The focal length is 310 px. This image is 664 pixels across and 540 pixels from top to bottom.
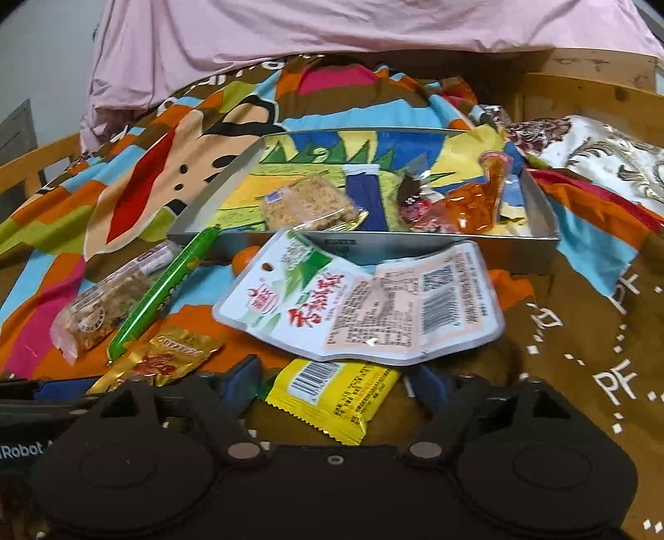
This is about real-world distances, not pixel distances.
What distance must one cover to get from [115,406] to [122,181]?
1.283 ft

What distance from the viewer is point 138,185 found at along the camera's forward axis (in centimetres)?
35.3

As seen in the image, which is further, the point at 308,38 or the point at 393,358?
the point at 308,38

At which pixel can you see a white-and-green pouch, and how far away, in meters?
(361, 299), 0.181 meters

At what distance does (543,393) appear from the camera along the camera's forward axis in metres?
0.072

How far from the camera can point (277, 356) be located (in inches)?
6.46

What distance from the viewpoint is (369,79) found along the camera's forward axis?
18.58 inches

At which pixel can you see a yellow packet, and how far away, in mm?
(332, 394), 131 mm

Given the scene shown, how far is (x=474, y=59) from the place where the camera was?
1.721ft

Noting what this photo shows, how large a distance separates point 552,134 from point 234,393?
0.490 meters

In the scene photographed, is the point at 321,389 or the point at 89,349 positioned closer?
the point at 321,389

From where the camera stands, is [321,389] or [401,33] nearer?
[321,389]

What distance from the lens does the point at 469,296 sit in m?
0.147

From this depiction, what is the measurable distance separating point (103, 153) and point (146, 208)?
35.3cm

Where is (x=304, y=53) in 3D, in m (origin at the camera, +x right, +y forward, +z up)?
(-0.064, 0.507, 0.479)

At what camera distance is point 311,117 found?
44.9 centimetres

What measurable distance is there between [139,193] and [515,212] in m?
0.452

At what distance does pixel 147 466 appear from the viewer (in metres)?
0.044

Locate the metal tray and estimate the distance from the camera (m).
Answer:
[415, 243], 0.213 m

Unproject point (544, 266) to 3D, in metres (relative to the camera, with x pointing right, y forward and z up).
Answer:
(0.154, 0.191, 0.015)
